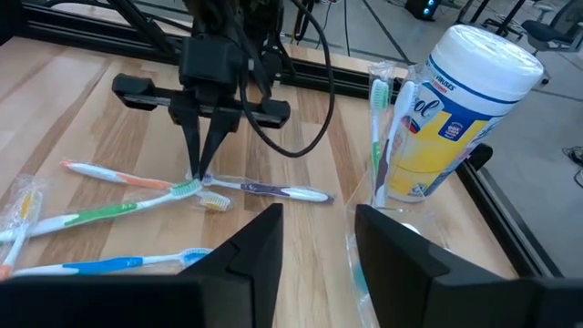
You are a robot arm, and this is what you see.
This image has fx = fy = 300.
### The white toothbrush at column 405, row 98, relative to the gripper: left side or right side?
right

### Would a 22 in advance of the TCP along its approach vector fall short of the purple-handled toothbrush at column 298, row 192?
No.

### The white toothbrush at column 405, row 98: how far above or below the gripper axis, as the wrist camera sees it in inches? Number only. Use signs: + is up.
+0.7

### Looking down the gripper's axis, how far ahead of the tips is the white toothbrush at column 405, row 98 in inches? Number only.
6.6

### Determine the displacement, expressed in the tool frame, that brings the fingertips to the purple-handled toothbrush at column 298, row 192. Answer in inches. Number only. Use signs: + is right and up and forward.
-0.1, -4.3, +9.5

